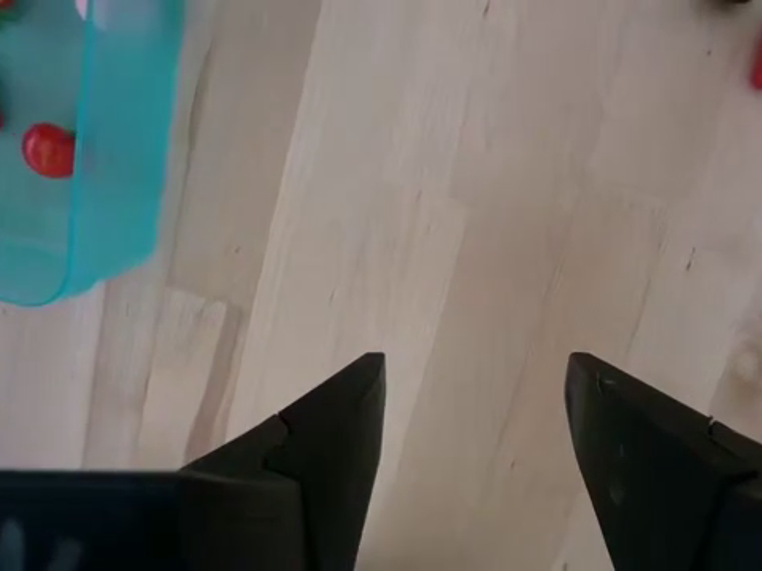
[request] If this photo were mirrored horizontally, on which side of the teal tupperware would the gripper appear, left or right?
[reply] left
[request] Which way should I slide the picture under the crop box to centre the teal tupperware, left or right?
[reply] right
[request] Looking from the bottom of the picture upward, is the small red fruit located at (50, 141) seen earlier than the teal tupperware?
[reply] no
